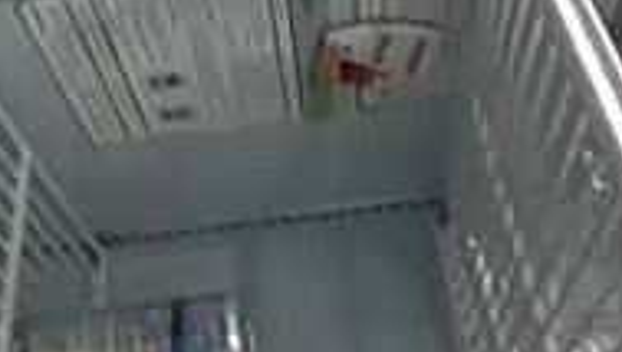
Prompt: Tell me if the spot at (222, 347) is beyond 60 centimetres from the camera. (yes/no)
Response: no

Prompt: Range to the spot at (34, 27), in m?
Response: The depth is 0.369 metres.

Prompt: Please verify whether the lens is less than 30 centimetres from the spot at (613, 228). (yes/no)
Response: yes

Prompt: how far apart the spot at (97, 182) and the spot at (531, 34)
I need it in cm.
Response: About 32.2 centimetres, straight-line.

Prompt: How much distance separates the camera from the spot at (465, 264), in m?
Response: Close to 0.522 metres.

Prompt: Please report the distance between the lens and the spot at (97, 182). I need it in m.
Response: Estimated at 0.504 metres.

